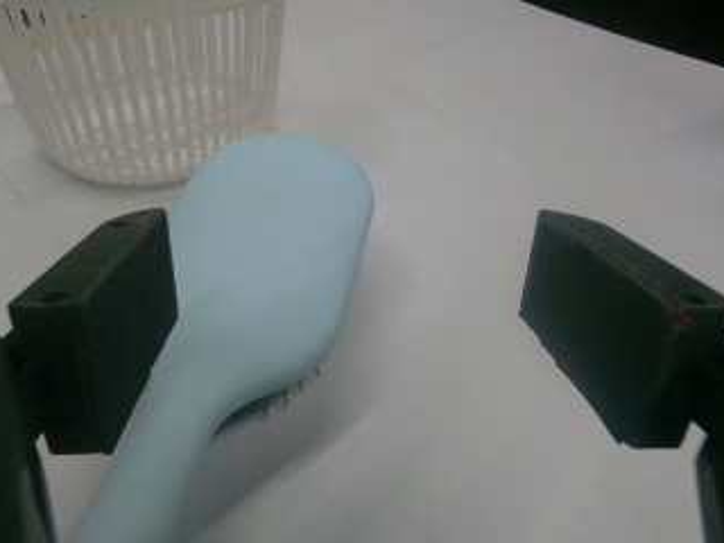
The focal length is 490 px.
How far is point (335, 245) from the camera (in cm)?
16.9
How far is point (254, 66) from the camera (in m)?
0.238
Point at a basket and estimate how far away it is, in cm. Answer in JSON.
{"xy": [143, 75], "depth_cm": 20.1}
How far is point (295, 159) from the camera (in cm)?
19.1
